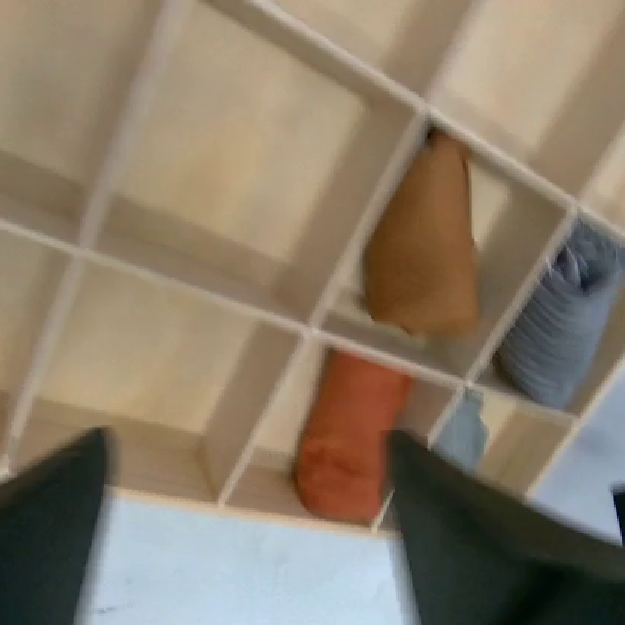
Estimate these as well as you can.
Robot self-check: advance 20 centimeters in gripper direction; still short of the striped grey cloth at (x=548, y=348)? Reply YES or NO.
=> NO
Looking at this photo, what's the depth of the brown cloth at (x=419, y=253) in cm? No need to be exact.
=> 29 centimeters
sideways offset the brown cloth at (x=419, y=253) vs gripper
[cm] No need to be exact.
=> Right by 7 centimeters
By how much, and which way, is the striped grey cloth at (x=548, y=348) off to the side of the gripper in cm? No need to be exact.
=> Right by 16 centimeters
